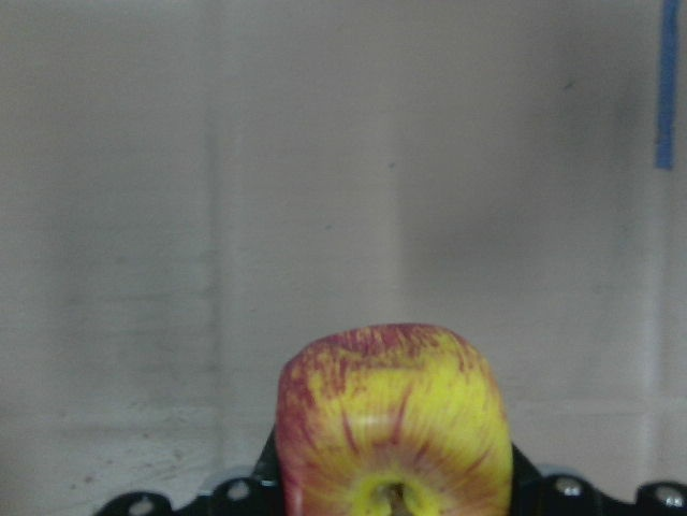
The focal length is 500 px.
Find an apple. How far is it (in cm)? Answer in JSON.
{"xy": [392, 427], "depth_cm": 11.7}
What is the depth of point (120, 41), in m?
0.265
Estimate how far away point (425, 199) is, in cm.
27.4
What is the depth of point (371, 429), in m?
0.118
